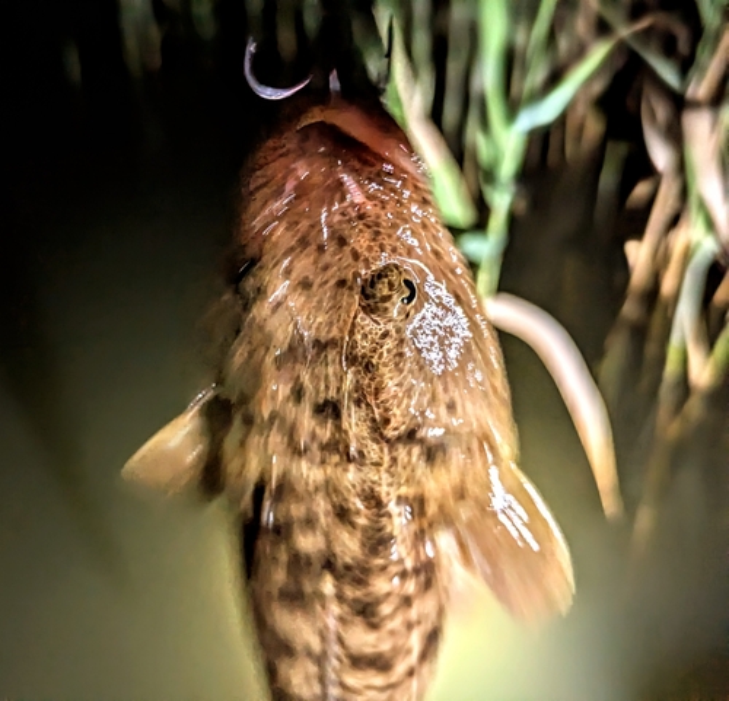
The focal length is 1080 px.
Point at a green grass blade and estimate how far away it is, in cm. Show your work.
Pixel: (563, 89)
Edge pixels: (521, 131), (617, 37)
Span in pixels = sqrt((617 - 521)^2 + (131 - 37)^2) = 134 px
Real span ≈ 2.7 cm
Depth = focal length * real span / span in pixels = 1080 * 2.7 / 134 = 21.8 cm
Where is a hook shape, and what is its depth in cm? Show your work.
Pixel: (264, 88)
Edge pixels: (245, 61), (290, 95)
Span in pixels = sqrt((290 - 245)^2 + (95 - 61)^2) = 56 px
Real span ≈ 1.1 cm
Depth = focal length * real span / span in pixels = 1080 * 1.1 / 56 = 21.2 cm
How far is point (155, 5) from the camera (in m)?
0.20
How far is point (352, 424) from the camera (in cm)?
21.2
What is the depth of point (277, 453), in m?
0.21
